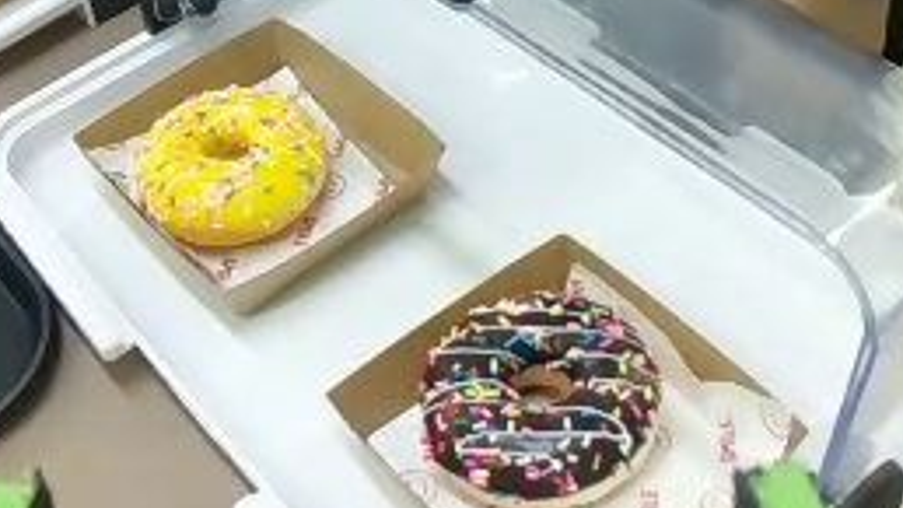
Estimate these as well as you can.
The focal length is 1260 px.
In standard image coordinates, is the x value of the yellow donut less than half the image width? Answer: yes
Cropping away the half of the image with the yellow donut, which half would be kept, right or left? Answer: right
